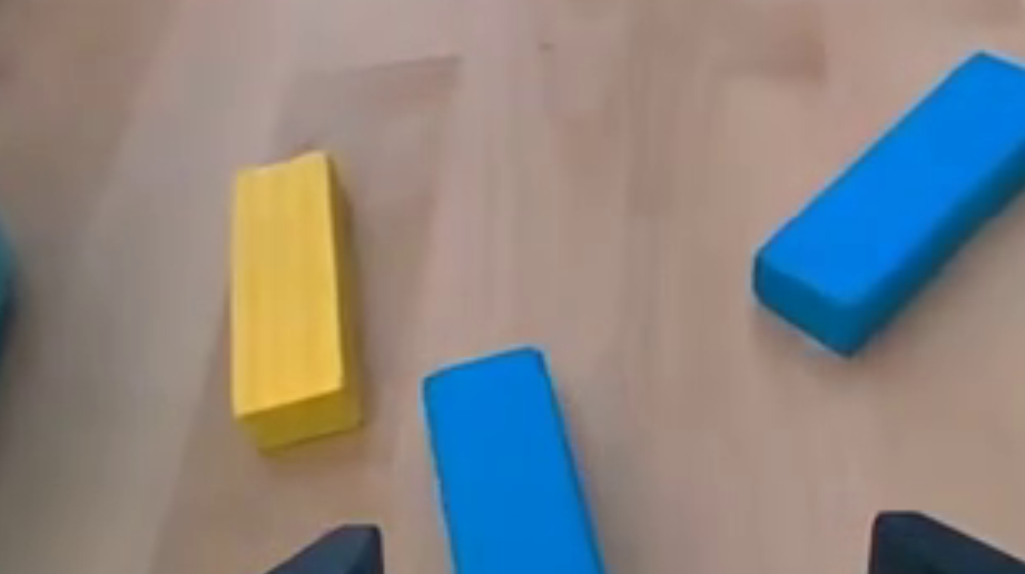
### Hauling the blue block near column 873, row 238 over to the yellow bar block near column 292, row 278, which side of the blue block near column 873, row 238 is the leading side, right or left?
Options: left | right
left

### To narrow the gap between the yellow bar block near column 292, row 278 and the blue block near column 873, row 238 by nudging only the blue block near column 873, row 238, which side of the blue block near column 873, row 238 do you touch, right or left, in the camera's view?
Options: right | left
right

